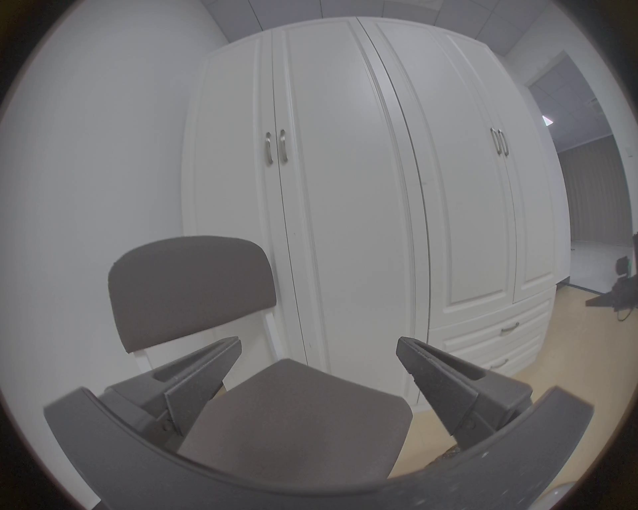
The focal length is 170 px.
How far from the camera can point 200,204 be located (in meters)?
0.501

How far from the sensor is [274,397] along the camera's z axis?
0.304 meters

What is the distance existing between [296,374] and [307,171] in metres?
0.540

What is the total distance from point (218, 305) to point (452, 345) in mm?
716

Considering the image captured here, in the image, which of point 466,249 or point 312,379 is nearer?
point 312,379

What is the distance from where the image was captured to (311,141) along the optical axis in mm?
443

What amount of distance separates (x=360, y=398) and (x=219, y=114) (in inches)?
36.82

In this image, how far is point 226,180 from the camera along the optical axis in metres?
0.482

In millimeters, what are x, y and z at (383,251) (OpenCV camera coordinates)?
(177, -11, 454)

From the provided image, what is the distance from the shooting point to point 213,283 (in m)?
0.338

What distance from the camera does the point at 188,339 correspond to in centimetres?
62.3

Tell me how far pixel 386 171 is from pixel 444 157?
0.201m

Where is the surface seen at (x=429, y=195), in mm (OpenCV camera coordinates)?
(315, -172, 423)

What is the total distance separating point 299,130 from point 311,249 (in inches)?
14.08

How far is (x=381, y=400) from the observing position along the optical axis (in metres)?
0.264

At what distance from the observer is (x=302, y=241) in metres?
0.475

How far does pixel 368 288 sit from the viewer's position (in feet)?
1.540

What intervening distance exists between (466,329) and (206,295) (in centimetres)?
77.1

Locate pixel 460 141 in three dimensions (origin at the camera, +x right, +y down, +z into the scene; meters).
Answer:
(0.456, -0.365, 0.389)

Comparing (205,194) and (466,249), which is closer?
(466,249)
